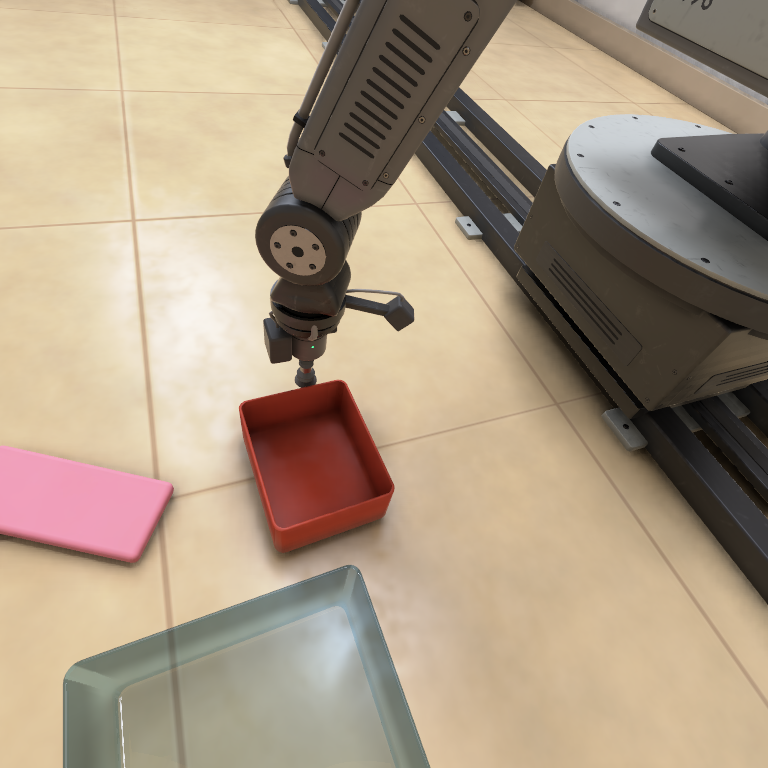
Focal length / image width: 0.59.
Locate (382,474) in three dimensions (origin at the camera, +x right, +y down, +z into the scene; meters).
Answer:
(-0.002, 0.092, 0.472)

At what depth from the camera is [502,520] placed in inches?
20.26

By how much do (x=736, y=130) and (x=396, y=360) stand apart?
158.6 centimetres

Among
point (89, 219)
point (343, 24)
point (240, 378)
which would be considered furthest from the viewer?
point (89, 219)

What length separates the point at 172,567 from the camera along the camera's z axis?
17.06 inches

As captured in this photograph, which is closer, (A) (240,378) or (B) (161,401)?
(B) (161,401)

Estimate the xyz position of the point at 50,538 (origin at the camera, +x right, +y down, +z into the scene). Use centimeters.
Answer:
(-30.0, 13.9, 41.9)

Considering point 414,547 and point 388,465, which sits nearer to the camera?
point 414,547

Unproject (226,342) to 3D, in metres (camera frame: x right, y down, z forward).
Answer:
(-0.208, -0.055, 0.614)

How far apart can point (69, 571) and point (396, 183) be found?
0.842 metres

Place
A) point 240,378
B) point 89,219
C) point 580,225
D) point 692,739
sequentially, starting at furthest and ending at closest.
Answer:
1. point 89,219
2. point 240,378
3. point 580,225
4. point 692,739

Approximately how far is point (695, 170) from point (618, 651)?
531mm

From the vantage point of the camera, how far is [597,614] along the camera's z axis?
466 mm

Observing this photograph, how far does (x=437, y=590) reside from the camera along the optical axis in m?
0.457

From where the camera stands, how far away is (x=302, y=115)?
0.974 feet

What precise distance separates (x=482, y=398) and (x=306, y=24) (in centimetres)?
152.6

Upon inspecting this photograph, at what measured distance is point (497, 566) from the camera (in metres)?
0.481

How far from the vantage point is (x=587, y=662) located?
0.437 meters

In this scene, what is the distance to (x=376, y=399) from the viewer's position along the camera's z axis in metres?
0.593

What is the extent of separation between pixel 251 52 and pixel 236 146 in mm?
549

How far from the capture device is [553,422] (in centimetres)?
61.4

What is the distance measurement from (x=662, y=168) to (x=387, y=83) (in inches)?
18.12
